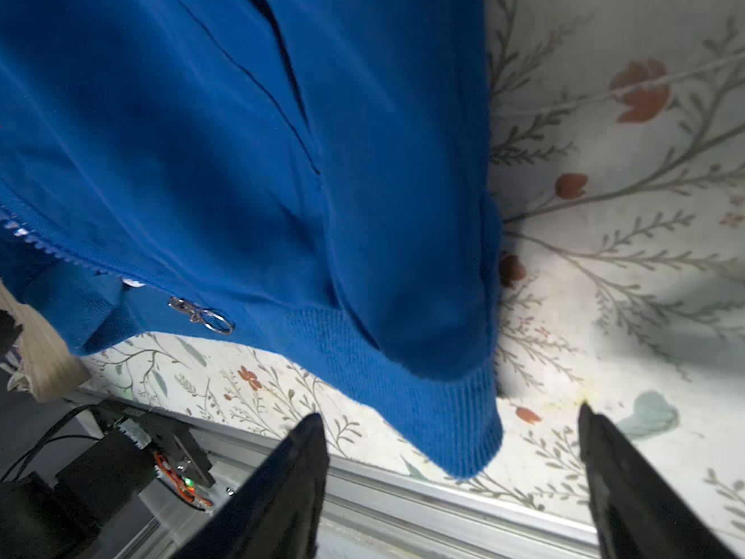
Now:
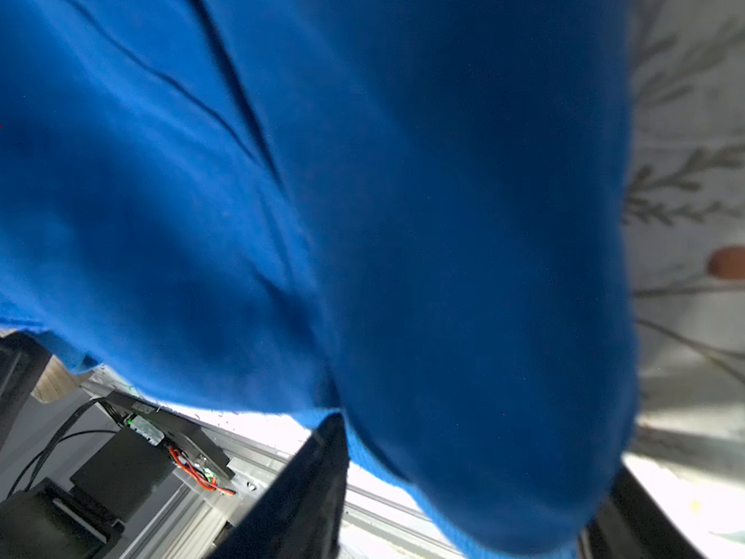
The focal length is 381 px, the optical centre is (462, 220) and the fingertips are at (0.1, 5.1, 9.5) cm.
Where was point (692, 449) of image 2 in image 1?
[574, 346]
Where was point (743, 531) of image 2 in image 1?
[620, 421]
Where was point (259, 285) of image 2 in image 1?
[280, 211]
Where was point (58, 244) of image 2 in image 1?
[154, 174]
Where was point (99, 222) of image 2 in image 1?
[180, 165]
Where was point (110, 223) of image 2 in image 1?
[187, 165]
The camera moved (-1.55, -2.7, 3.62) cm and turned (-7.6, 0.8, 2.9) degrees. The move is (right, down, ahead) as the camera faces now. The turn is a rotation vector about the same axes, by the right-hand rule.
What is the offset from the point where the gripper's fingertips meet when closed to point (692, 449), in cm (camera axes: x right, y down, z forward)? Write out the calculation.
Match in image 1: (574, 346)
Lens distortion: small
Corrected for the turn = (574, 346) rotated by (7.6, -0.8, -2.9) degrees = (569, 286)
Shift in y = 286 − 449 = -163 px
Pixels from centre = 286 − 220 = 66 px
Depth = (focal length × move down − pixels from centre × move ahead) / shift = (381 × (-2.7) − 66 × 3.62) / (-163) = (-1028.7 − 238.92) / (-163) = -1267.62 / (-163) = 7.8 cm
Right of the camera ≈ 4.7 cm
Down from the camera ≈ 4.4 cm
Offset = (right, down, depth) − fingertips = (4.7, 4.4, 7.8) − (0.1, 5.1, 9.5) = (4.6, -0.7, -1.7) cm
Between the fingers? maybe
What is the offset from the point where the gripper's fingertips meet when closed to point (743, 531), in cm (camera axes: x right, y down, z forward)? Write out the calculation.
Match in image 1: (620, 421)
Lens distortion: small
Corrected for the turn = (620, 421) rotated by (7.6, -0.8, -2.9) degrees = (613, 352)
Shift in y = 352 − 531 = -179 px
Pixels from centre = 352 − 220 = 132 px
Depth = (focal length × move down − pixels from centre × move ahead) / shift = (381 × (-2.7) − 132 × 3.62) / (-179) = (-1028.7 − 477.84) / (-179) = -1506.54 / (-179) = 8.4 cm
Right of the camera ≈ 6.3 cm
Down from the camera ≈ 6.4 cm
Offset = (right, down, depth) − fingertips = (6.3, 6.4, 8.4) − (0.1, 5.1, 9.5) = (6.2, 1.3, -1.1) cm
Between the fingers? no
